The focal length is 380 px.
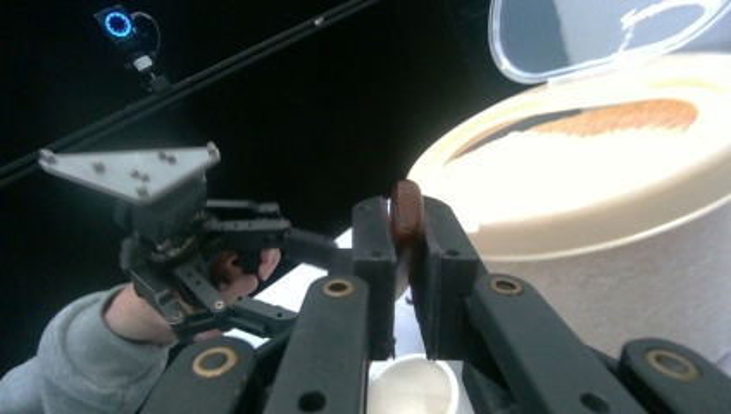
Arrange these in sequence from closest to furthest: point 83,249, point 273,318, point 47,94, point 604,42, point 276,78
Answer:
point 273,318 < point 604,42 < point 47,94 < point 83,249 < point 276,78

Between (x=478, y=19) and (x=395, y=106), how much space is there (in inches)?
17.11

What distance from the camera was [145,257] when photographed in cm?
24.2

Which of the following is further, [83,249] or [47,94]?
[83,249]

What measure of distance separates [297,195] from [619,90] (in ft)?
3.611

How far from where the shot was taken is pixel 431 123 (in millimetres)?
1477

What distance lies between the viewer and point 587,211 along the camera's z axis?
0.156 metres

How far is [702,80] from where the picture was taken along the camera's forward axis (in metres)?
0.199

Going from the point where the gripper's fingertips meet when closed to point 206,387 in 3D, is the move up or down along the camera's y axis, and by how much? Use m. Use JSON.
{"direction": "down", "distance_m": 0.018}

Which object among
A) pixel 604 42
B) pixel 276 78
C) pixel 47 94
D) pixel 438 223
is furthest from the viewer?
pixel 276 78

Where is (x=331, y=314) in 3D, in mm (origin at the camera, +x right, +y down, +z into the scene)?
(-6, 18, 63)

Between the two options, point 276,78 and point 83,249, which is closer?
point 83,249

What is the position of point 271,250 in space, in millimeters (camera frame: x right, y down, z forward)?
(-70, 33, 282)

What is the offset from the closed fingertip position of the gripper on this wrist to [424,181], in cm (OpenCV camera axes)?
(3.2, -2.3, 14.3)

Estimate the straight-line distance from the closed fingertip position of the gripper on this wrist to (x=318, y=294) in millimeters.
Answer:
48

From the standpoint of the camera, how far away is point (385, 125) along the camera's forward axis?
1.384 metres

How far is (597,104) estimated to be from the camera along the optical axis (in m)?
0.254

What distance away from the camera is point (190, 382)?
5.2cm

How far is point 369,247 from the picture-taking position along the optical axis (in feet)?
0.266

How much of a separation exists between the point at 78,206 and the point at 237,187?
0.408 meters

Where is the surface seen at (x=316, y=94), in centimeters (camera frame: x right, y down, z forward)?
(-16.1, -37.3, 124.3)

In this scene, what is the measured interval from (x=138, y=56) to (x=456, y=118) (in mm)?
1112

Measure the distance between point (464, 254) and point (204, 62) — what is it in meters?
1.179

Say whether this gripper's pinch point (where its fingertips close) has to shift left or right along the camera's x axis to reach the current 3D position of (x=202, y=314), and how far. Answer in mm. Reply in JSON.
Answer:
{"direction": "left", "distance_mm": 103}

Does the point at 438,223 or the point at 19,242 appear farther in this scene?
the point at 19,242

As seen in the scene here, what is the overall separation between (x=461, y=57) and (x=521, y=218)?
58.68 inches

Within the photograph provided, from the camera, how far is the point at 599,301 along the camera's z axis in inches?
7.27
